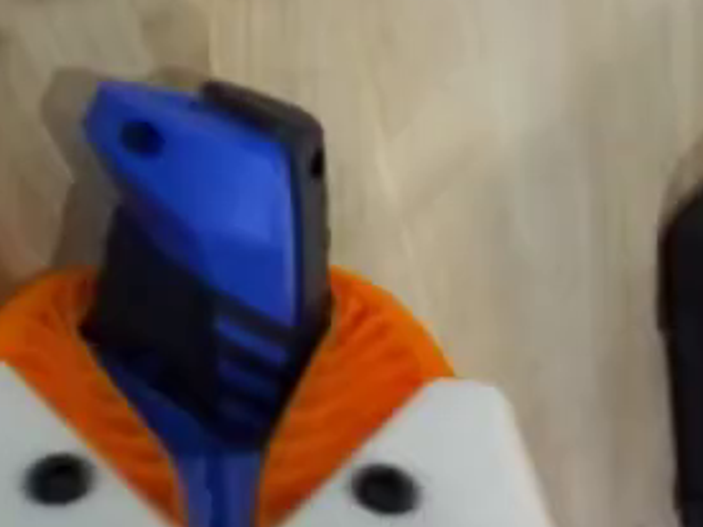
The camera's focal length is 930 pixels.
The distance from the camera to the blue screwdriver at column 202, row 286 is 165 mm.
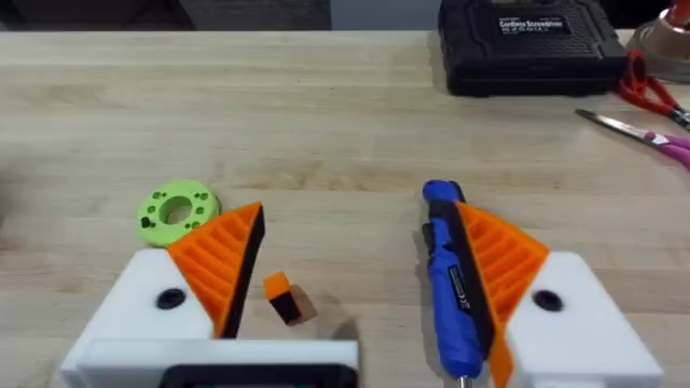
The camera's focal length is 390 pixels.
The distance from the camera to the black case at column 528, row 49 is 511 mm.
